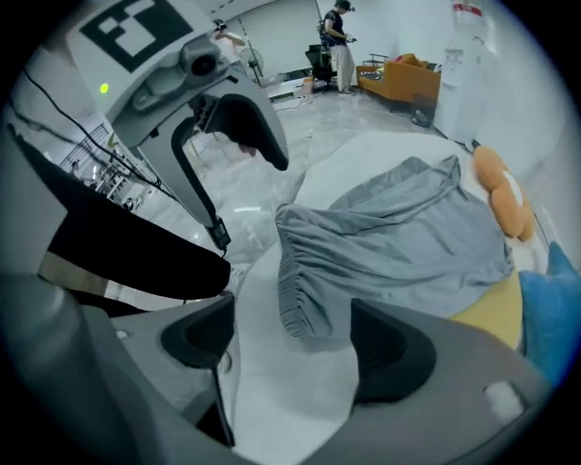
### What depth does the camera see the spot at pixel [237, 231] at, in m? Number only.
0.541

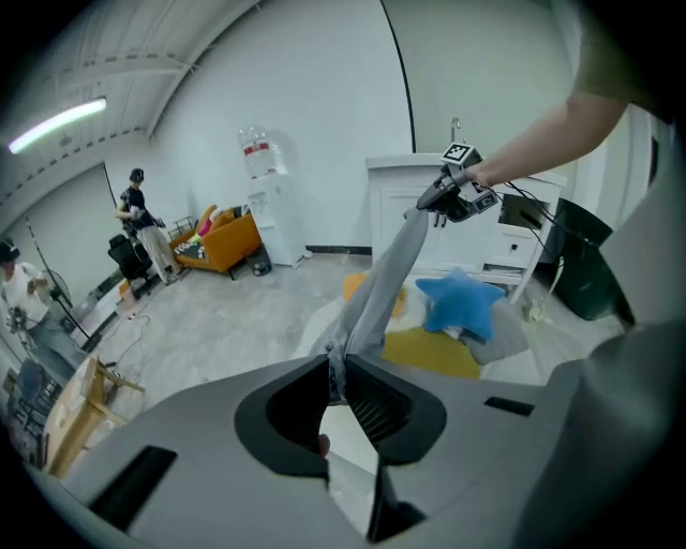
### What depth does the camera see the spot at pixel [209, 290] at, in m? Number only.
1.443

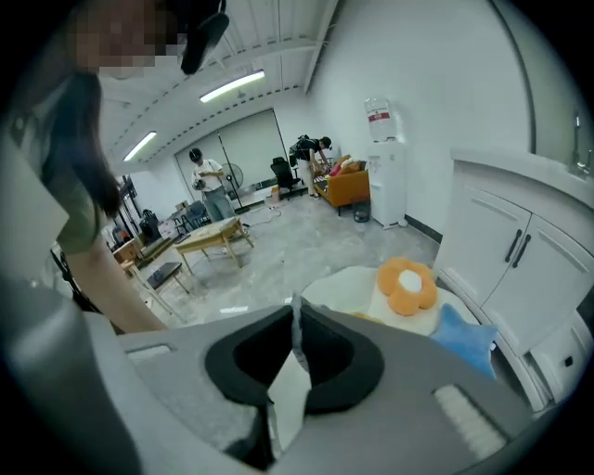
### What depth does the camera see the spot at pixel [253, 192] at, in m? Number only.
4.039

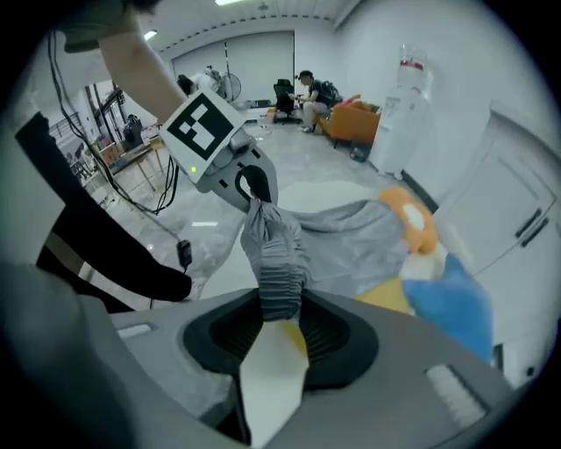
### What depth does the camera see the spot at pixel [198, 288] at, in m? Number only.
0.407

